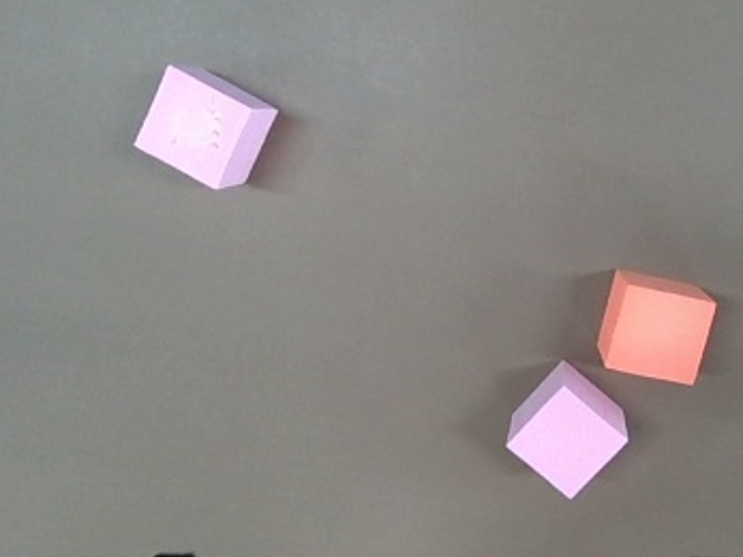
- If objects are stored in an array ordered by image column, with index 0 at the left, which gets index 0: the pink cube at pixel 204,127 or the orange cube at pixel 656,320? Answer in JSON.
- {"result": "the pink cube"}
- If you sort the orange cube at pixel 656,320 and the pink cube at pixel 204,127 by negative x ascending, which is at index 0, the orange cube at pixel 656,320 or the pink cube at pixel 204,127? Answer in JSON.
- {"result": "the orange cube"}
